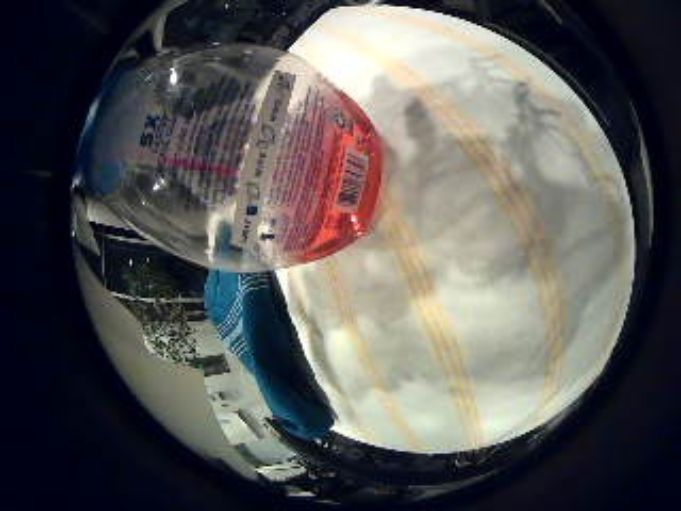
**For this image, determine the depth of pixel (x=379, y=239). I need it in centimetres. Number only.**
10.5

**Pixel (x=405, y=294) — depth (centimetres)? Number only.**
9.0

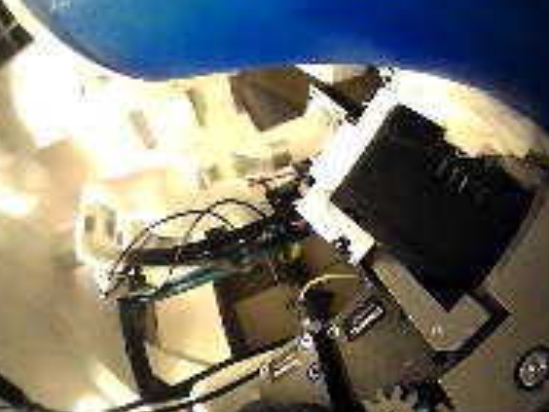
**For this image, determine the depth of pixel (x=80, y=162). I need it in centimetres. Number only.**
259.6

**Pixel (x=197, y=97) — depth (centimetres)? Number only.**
289.1

